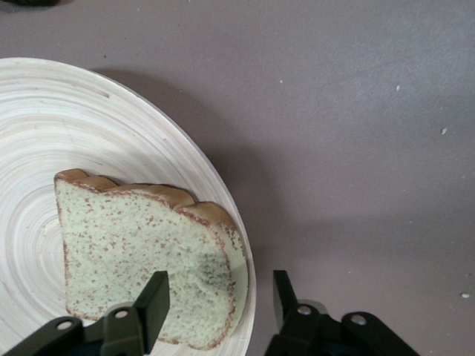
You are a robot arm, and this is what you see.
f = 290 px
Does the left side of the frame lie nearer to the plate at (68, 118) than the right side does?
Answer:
yes
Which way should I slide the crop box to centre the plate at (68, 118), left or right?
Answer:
left
